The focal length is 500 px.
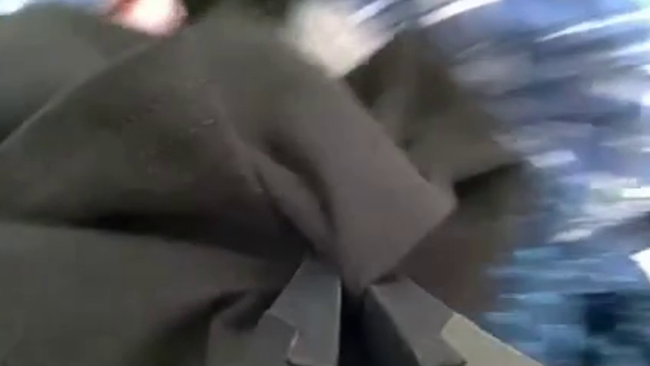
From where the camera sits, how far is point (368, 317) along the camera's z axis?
83 mm

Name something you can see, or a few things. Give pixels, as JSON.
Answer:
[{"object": "black garment", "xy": [326, 179]}]

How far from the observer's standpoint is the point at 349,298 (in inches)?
3.55

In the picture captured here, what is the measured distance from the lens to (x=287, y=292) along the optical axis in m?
0.082

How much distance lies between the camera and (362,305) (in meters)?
0.087

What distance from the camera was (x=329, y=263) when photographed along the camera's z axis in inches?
3.74

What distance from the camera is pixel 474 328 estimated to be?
7.1 centimetres

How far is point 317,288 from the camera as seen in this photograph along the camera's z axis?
0.084 meters

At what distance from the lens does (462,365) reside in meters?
0.061
